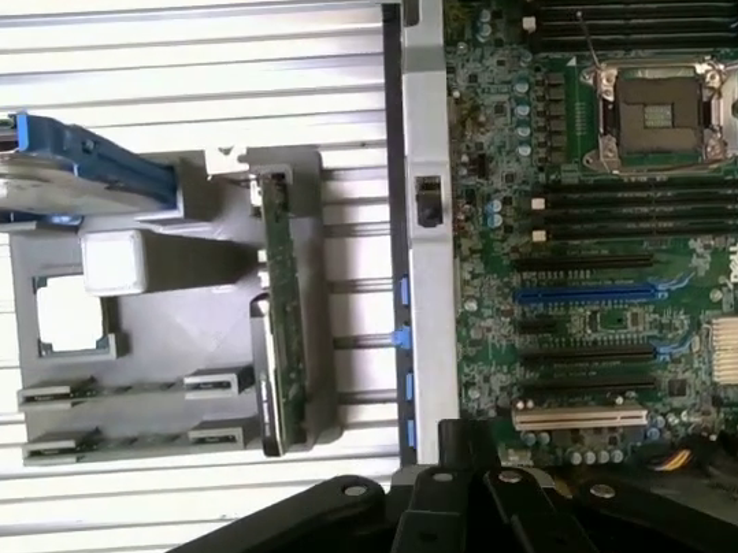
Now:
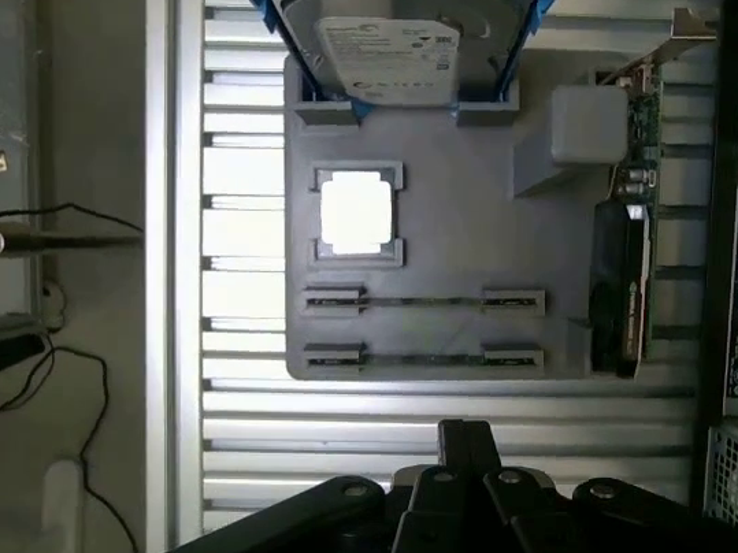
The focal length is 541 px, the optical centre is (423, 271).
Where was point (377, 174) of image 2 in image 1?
[83, 278]
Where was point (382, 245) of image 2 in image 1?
[97, 341]
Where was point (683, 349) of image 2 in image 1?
[383, 411]
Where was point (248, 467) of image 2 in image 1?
[0, 552]
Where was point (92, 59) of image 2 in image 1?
hidden
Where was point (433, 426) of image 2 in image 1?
[168, 498]
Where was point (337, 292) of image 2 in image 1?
[52, 388]
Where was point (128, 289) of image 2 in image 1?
hidden
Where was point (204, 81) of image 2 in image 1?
out of view
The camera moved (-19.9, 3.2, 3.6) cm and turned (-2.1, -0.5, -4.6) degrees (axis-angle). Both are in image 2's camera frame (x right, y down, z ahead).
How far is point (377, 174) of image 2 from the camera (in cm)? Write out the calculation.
In image 1: (83, 278)
Lens distortion: small
With the camera's turn undone = (83, 278) rotated by (2.1, 0.5, 4.6) degrees = (90, 231)
Parallax in x = 90 - 377 = -287 px
Pixels from centre = 90 - 423 = -333 px
Depth = (focal length · move right - pixels from centre · move ahead) / parallax = (541 · (-19.9) - (-333) · 3.6) / (-287) = (-10765.9 - (-1198.8)) / (-287) = -9567.1 / (-287) = 33.3 cm
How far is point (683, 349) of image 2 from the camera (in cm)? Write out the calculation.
In image 1: (383, 411)
Lens distortion: small
With the camera's turn undone = (383, 411) rotated by (2.1, 0.5, 4.6) degrees = (378, 387)
Parallax in x = 378 - 683 = -305 px
Pixels from centre = 378 - 423 = -45 px
Depth = (focal length · move right - pixels from centre · move ahead) / parallax = (541 · (-19.9) - (-45) · 3.6) / (-305) = (-10765.9 - (-162)) / (-305) = -10603.9 / (-305) = 34.8 cm
